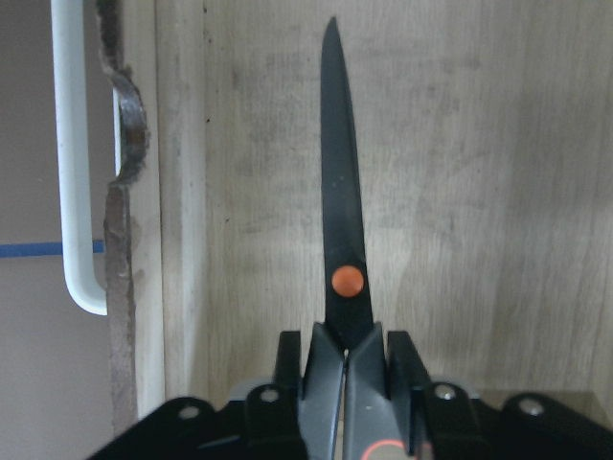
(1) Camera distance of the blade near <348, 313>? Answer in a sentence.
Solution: The blade near <348, 313> lies at roughly 0.137 metres from the camera.
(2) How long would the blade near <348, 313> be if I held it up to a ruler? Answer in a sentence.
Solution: The actual length of the blade near <348, 313> is close to 0.106 metres.
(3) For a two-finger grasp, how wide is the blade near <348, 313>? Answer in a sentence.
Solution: The width of the blade near <348, 313> is 0.011 metres.
